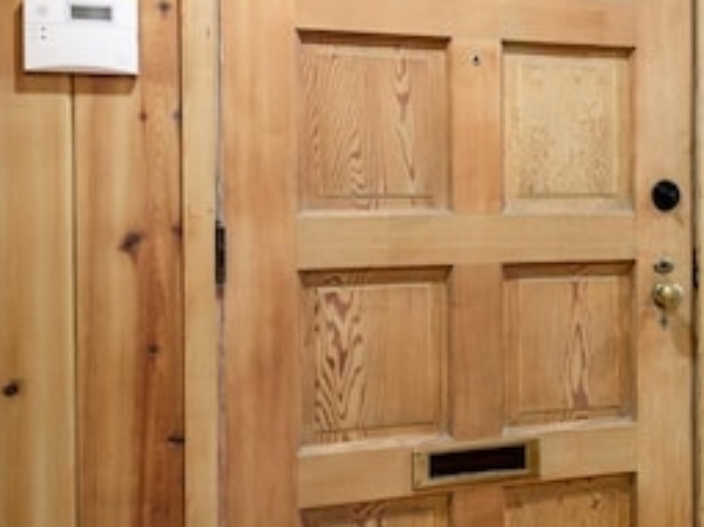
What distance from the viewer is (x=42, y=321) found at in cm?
168

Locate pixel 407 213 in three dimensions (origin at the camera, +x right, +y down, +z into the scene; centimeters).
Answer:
(11, -9, 175)

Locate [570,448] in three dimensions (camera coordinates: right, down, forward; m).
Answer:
(0.43, 0.37, 1.81)

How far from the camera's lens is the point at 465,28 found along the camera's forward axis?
1.74 metres

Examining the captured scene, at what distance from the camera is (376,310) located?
5.81ft

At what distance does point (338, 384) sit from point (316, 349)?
8 centimetres

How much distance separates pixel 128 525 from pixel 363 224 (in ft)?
2.12

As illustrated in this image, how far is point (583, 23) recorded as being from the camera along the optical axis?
1753 millimetres

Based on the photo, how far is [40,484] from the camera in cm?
169

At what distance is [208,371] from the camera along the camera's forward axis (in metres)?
1.72

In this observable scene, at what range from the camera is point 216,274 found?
5.61ft

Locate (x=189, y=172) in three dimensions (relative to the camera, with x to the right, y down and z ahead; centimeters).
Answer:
(-27, -16, 169)

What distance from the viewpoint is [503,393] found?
1.80 m

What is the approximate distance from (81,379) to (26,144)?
399 mm

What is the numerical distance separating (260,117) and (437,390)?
603 mm

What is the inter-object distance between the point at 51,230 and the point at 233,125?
34 centimetres

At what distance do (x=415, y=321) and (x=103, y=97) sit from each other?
0.67m

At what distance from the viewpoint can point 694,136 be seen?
1788 mm
